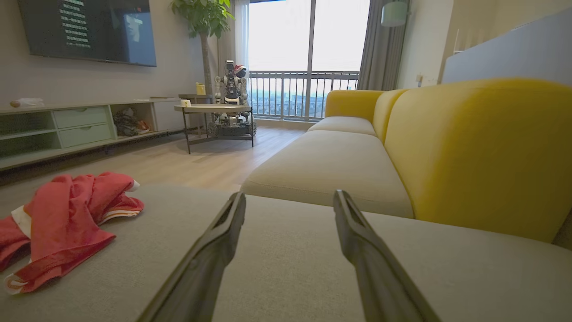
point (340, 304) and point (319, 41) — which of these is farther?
point (319, 41)

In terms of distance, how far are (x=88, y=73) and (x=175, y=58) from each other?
1.23 meters

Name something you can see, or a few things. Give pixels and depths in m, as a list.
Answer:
- coffee table [214,110]: 2.189 m
- garment [67,214]: 0.341 m

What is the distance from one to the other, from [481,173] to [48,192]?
0.89 metres

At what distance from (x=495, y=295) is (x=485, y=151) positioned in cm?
35.7

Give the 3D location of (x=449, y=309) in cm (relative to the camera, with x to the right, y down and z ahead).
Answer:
(19.8, 15.9, 25.8)

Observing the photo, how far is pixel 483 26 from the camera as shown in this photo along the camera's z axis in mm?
1375

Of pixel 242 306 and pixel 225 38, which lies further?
pixel 225 38

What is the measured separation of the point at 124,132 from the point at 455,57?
289.2 cm

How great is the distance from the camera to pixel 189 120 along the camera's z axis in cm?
296.7

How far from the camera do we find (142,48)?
2.46m

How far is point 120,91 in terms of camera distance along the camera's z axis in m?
2.38

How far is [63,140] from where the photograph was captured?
1.67m

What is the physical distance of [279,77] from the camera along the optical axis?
4.01 m

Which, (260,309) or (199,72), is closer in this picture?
(260,309)

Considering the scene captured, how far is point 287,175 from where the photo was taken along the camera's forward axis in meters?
0.76

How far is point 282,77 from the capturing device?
4.00m

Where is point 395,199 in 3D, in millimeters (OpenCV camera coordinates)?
(331, 62, 667)
